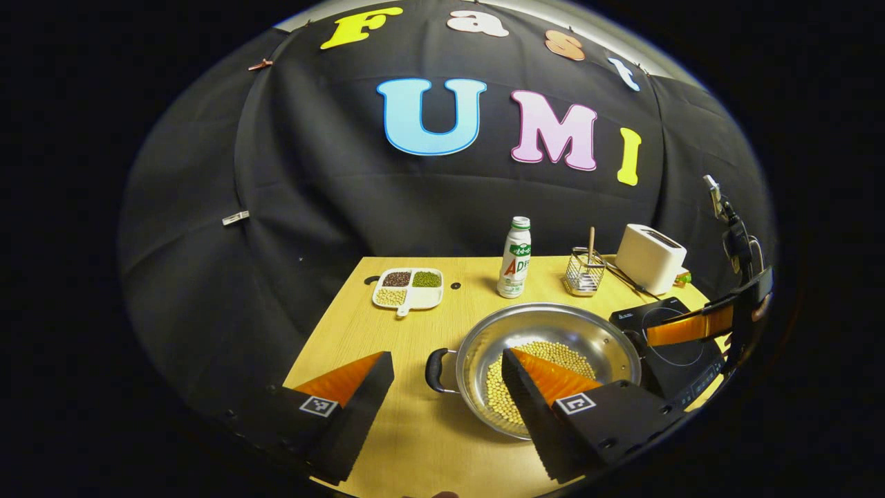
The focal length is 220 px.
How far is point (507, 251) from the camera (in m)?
0.45
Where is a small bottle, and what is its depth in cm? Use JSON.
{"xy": [517, 246], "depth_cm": 43.2}
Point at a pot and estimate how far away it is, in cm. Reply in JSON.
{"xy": [529, 322], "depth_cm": 34.2}
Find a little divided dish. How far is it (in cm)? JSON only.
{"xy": [410, 286], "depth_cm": 50.6}
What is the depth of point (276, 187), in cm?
55.0
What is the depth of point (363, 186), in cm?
60.3
